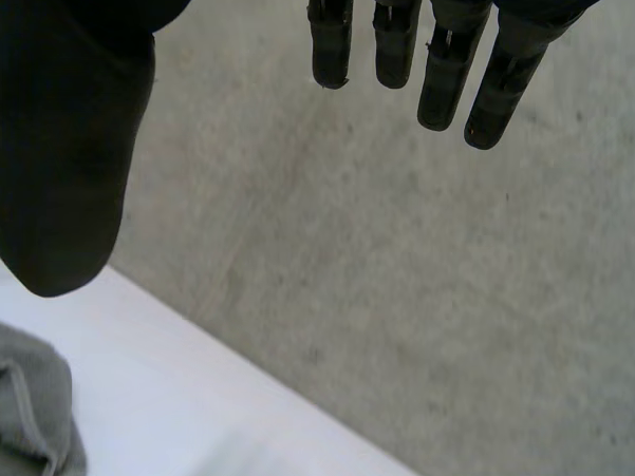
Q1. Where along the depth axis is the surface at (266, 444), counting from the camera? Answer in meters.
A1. 0.534 m, roughly.

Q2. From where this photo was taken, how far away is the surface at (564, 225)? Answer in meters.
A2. The depth is 0.615 m.

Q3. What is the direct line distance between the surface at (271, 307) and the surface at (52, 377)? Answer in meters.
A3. approx 0.367 m

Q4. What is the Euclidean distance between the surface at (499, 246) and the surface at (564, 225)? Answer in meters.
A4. Looks like 0.097 m.

